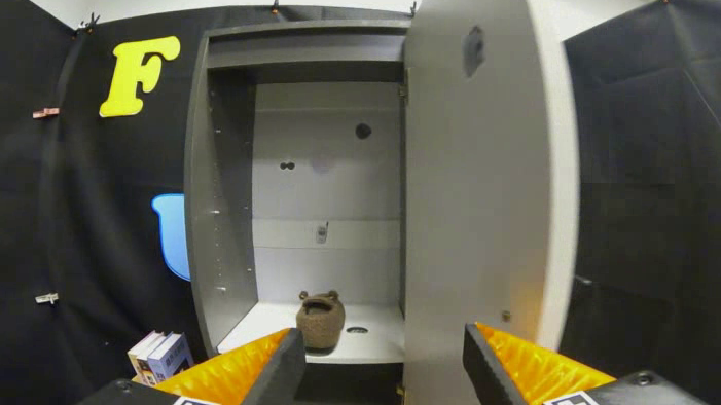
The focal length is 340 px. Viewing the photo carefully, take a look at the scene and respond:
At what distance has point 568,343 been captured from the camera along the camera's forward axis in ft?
3.205

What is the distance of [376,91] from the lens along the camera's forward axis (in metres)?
0.764

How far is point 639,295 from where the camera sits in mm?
711

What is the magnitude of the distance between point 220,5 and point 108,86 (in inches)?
18.80

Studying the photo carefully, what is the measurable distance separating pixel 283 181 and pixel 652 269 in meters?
1.049

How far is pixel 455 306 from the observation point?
0.284m

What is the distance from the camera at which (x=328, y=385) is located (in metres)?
0.672

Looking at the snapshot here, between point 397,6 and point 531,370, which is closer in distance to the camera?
point 531,370

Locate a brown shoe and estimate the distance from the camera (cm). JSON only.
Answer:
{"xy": [321, 319], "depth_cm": 53.5}

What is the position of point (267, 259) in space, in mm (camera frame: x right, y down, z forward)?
(-221, 156, 774)

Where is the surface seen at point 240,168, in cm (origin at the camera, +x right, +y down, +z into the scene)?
(-25.8, -8.2, 68.5)

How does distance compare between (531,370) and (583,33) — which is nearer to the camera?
(531,370)

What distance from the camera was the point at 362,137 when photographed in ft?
2.520

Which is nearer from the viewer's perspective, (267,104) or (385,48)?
(385,48)

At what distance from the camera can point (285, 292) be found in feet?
2.559

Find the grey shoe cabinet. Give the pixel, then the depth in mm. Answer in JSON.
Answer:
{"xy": [229, 216], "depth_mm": 630}

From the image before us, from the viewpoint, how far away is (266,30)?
479 mm

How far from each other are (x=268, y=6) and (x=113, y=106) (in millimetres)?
606

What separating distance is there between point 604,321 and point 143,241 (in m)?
1.470
